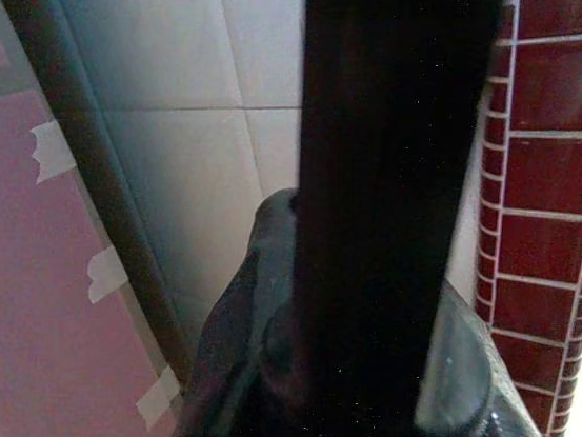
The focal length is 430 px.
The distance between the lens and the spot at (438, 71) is 2in.
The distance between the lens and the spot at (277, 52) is 12in.
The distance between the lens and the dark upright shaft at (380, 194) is 2in.
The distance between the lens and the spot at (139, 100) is 16in.
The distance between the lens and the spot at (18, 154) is 11in.
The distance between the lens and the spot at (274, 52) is 12in.
